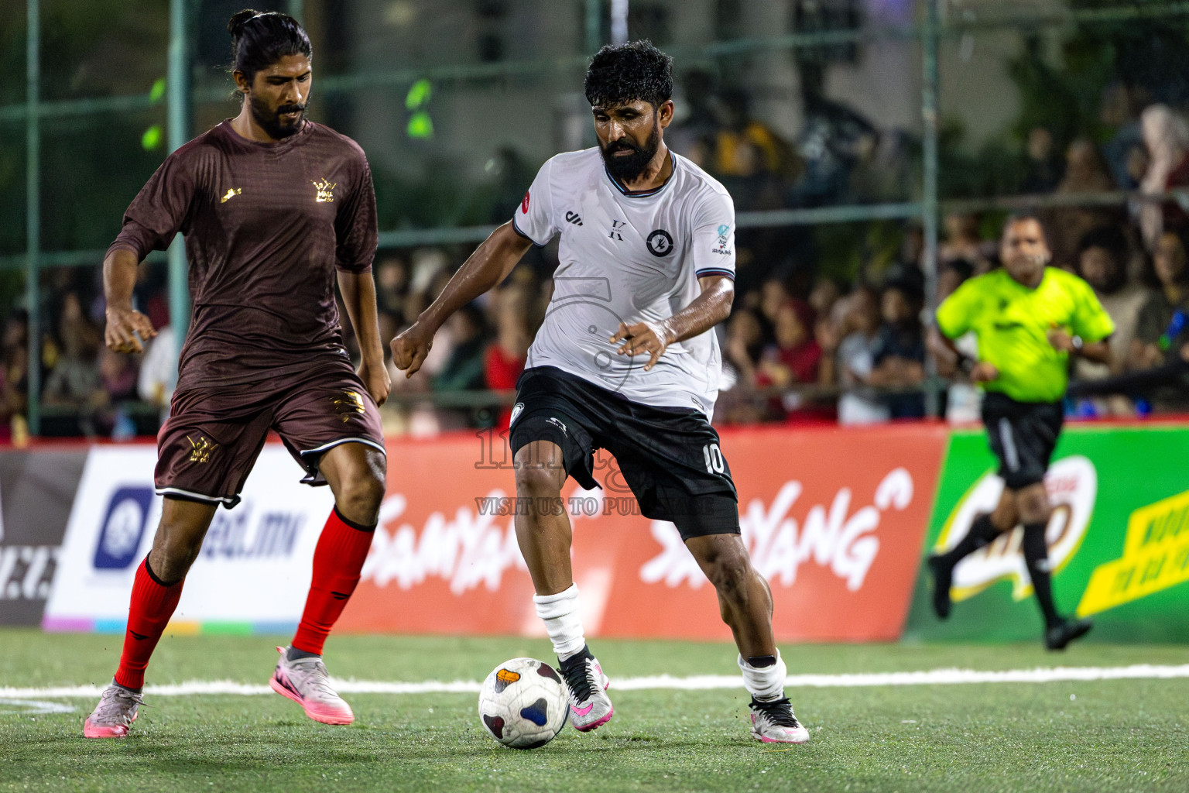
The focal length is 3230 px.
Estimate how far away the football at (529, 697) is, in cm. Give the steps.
Endpoints: (522, 657), (522, 748)
Physical span ≈ 28.7 cm
Span in the image = 748 - 657 = 91 px
Distance from the camera = focal length * physical span / span in the image = 3230 * 28.7 / 91 = 1018.7 cm
